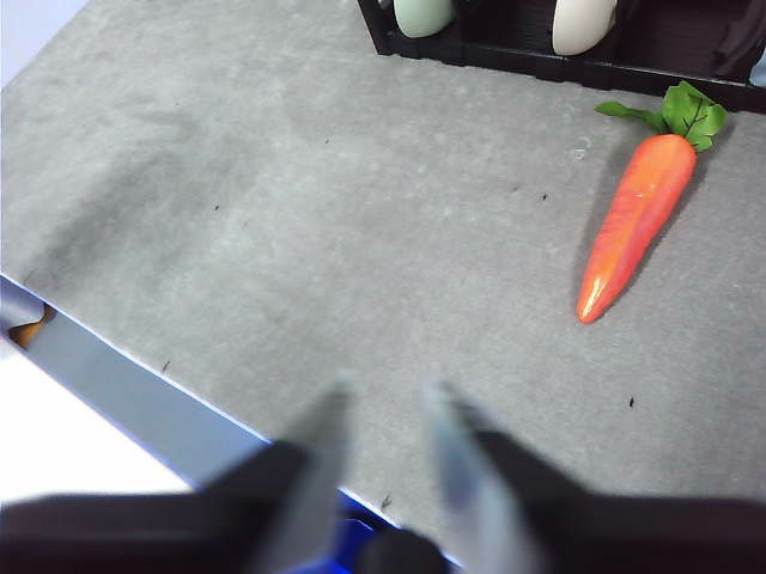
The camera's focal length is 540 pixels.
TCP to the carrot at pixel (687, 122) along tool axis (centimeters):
27.4
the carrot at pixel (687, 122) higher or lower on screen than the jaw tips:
higher
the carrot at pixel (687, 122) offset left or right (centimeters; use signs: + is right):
20.4
